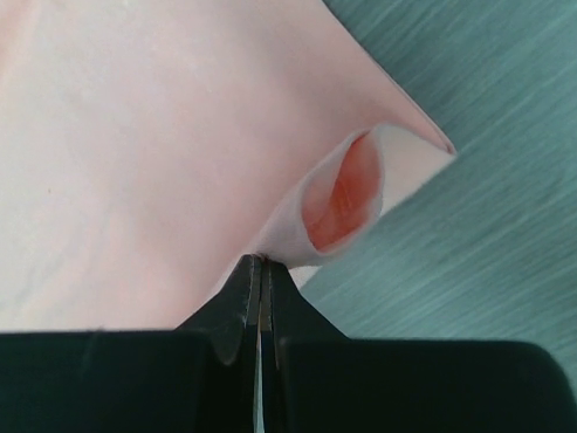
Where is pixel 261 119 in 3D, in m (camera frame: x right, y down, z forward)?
(-0.013, -0.047, 0.225)

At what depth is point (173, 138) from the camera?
0.245 m

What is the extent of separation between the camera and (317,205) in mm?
175

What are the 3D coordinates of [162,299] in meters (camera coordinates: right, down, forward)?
(-0.079, 0.052, 0.285)

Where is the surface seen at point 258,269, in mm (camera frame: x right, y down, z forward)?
(-9, 15, 131)

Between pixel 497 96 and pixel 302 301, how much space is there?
0.134 m

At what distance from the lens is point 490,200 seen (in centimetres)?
20.0

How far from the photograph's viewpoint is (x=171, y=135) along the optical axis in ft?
0.804

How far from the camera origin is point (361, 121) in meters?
0.208

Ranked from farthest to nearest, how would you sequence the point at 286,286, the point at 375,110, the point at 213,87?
the point at 213,87 > the point at 375,110 > the point at 286,286

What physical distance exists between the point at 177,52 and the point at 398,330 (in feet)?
0.591

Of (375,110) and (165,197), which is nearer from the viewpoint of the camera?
(375,110)

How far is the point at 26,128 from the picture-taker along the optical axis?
0.281m

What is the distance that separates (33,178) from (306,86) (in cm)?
19.6

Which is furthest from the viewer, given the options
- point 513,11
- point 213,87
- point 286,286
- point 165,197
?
point 165,197

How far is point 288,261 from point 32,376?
0.118 metres

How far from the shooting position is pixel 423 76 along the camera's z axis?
0.638 ft

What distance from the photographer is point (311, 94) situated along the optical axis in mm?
212

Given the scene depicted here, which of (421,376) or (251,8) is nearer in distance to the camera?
(421,376)

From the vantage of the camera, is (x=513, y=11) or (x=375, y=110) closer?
(x=513, y=11)

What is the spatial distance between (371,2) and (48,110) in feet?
0.650

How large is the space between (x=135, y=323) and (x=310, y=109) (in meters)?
0.186

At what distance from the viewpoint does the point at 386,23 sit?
0.193 m
